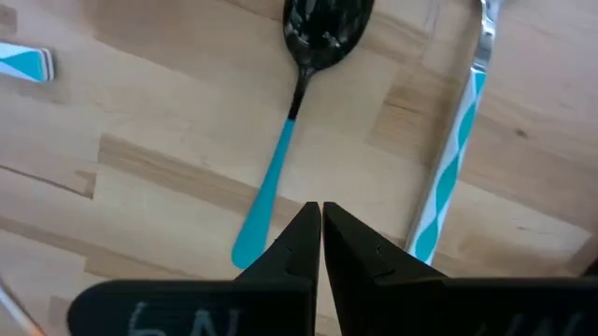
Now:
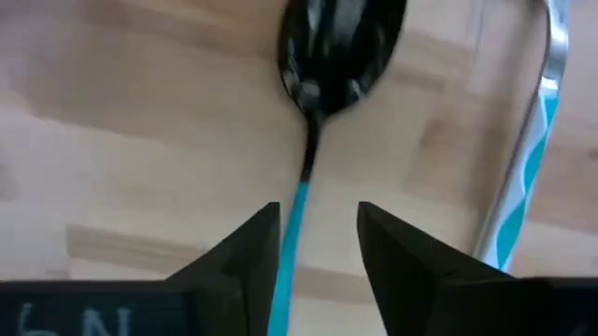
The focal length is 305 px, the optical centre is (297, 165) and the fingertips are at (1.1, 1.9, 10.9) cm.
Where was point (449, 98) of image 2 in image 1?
[409, 70]
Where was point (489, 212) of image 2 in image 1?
[433, 168]
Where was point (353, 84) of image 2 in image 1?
[335, 45]
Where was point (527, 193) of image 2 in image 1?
[459, 155]
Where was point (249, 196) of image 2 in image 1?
[246, 128]
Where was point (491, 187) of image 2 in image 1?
[438, 147]
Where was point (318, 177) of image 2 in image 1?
[302, 120]
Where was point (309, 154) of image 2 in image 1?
[296, 100]
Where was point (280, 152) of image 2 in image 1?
[273, 95]
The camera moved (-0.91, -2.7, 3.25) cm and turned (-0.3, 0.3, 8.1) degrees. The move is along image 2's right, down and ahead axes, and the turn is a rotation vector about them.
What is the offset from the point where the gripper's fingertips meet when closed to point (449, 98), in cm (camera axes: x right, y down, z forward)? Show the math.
Match in image 1: (409, 70)
Lens distortion: small
With the camera's turn undone = (409, 70) rotated by (0.3, -0.3, -8.1) degrees = (393, 54)
Shift in x = 393 - 449 = -56 px
Pixels from centre = 393 - 297 = 96 px
Depth = (focal length · move right - pixels from centre · move ahead) / shift = (305 · (-0.91) - 96 · 3.25) / (-56) = (-277.55 - 312) / (-56) = -589.55 / (-56) = 10.5 cm
Right of the camera = (x - centre x) · depth / focal length = (449 - 297) · 10.5 / 305 = 5.2 cm
Down from the camera = (y - centre y) · depth / focal length = (98 - 165) · 10.5 / 305 = -2.3 cm
Offset = (right, down, depth) - fingertips = (5.2, -2.3, 10.5) - (1.1, 1.9, 10.9) = (4.1, -4.2, -0.4) cm
Between the fingers? no
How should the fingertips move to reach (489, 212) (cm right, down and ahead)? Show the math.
Match in image 1: (433, 168)
Lens distortion: small
With the camera's turn undone = (433, 168) rotated by (0.3, -0.3, -8.1) degrees = (430, 147)
Shift in y = 147 - 212 = -65 px
Pixels from centre = 147 - 165 = -18 px
Depth = (focal length · move down - pixels from centre · move ahead) / shift = (305 · (-2.7) - (-18) · 3.25) / (-65) = (-823.5 - (-58.5)) / (-65) = -765 / (-65) = 11.8 cm
Right of the camera = (x - centre x) · depth / focal length = (489 - 297) · 11.8 / 305 = 7.4 cm
Down from the camera = (y - centre y) · depth / focal length = (212 - 165) · 11.8 / 305 = 1.8 cm
Offset = (right, down, depth) - fingertips = (7.4, 1.8, 11.8) - (1.1, 1.9, 10.9) = (6.3, -0.1, 0.9) cm
Between the fingers? no
